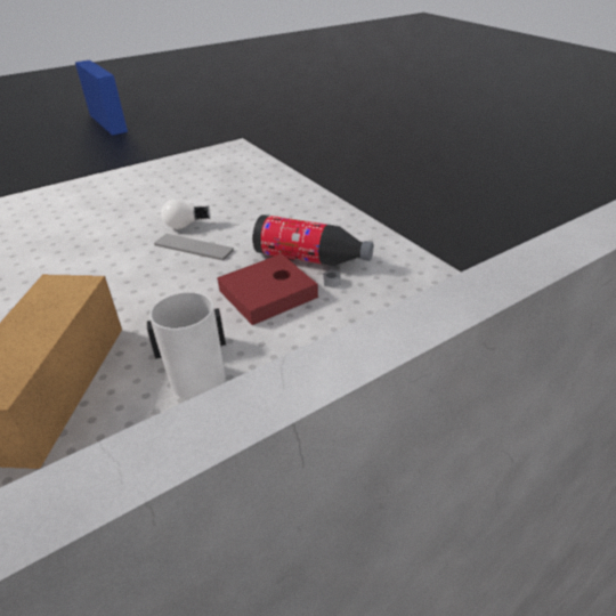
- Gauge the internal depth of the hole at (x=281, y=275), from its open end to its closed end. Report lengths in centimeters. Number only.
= 1.2
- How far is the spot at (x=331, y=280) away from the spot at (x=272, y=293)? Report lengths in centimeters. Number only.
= 9.6
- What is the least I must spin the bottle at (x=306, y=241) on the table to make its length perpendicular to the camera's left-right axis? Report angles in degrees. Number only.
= 67
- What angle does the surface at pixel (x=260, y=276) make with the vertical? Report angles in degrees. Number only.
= 90
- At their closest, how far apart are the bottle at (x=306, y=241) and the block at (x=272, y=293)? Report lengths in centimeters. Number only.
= 0.6
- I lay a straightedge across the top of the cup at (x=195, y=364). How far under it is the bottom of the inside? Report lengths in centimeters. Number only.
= 10.2
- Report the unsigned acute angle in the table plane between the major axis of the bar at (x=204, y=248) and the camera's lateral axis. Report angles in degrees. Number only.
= 25
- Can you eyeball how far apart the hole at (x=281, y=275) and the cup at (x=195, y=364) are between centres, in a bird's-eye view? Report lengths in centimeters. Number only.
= 20.8
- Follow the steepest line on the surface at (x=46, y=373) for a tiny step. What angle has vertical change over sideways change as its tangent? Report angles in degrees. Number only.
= 90
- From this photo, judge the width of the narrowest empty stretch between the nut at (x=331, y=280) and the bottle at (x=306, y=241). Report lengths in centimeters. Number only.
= 1.4
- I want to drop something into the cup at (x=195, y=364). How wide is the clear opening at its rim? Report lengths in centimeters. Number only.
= 6.5
